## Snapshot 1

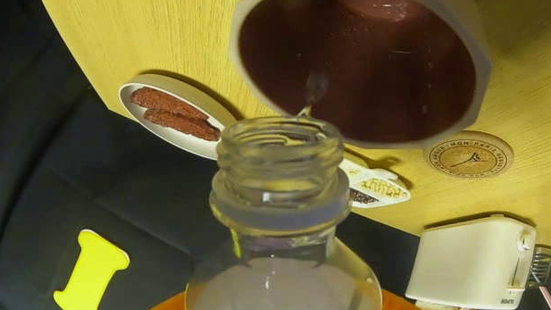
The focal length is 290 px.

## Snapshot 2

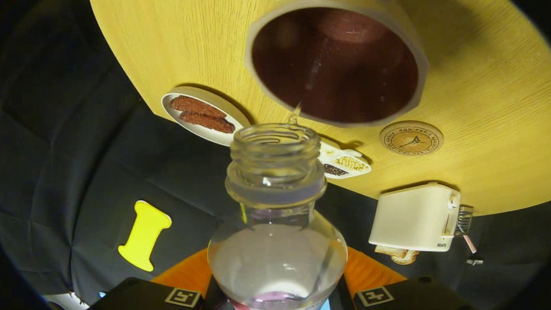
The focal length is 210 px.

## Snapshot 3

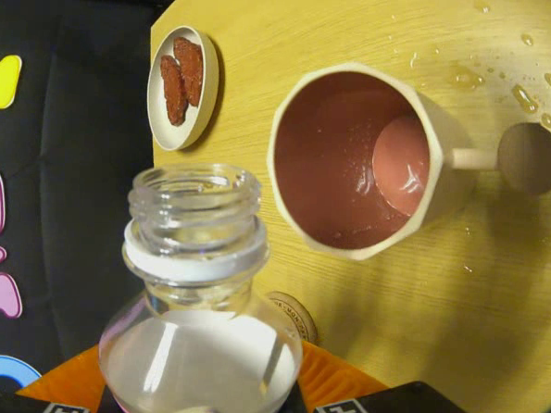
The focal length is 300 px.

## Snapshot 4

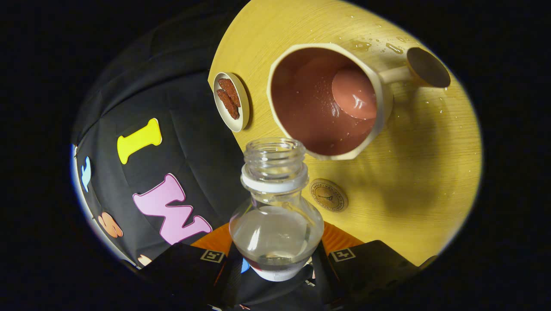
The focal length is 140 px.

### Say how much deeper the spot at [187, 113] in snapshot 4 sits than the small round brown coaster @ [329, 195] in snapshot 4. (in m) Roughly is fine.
0.29

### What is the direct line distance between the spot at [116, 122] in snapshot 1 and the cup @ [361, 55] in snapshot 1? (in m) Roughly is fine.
0.81

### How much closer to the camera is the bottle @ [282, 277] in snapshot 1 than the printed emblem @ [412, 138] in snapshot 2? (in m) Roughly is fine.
0.18

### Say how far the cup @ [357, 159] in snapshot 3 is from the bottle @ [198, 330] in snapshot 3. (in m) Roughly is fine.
0.14

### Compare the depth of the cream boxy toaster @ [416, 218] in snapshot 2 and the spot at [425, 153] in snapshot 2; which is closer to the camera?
spot at [425, 153] in snapshot 2

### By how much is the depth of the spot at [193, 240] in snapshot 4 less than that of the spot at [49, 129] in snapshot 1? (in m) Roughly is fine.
0.19

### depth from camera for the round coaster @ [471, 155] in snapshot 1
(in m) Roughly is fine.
0.26

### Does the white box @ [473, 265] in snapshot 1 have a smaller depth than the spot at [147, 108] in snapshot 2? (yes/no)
Yes.

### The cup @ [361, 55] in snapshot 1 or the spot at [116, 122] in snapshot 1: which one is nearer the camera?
cup @ [361, 55] in snapshot 1

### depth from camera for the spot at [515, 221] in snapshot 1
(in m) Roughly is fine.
0.30

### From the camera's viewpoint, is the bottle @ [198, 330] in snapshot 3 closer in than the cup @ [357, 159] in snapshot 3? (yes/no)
Yes.

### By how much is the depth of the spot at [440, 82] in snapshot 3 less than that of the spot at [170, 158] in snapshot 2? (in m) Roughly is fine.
0.53

